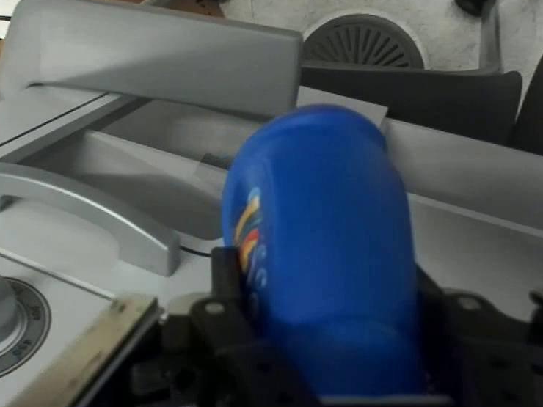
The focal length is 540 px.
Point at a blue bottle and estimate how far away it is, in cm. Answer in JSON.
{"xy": [315, 204], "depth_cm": 14.3}
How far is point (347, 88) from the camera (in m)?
0.491
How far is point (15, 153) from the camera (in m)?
0.335
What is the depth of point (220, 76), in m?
0.326
